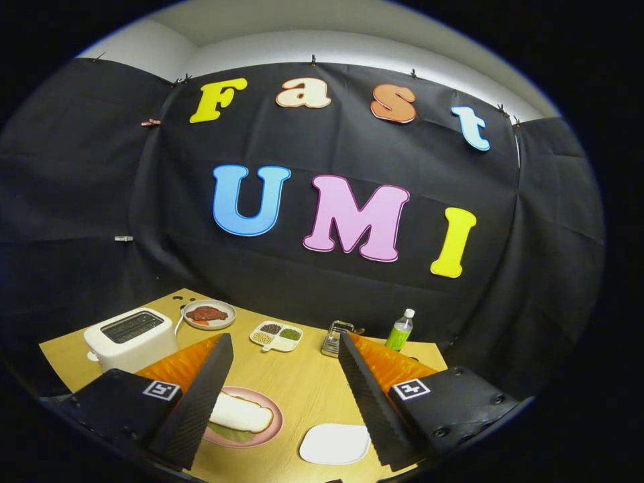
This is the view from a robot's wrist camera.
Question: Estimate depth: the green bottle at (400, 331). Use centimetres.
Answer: The camera is 56.2 centimetres from the green bottle at (400, 331).

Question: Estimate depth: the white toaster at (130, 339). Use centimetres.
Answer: The camera is 25.5 centimetres from the white toaster at (130, 339).

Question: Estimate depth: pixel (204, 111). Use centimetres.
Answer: The camera is 76.4 centimetres from pixel (204, 111).

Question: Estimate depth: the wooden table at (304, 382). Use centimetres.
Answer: The camera is 45.0 centimetres from the wooden table at (304, 382).

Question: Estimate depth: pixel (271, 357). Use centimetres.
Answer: The camera is 53.2 centimetres from pixel (271, 357).

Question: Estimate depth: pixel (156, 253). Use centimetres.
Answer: The camera is 84.4 centimetres from pixel (156, 253).

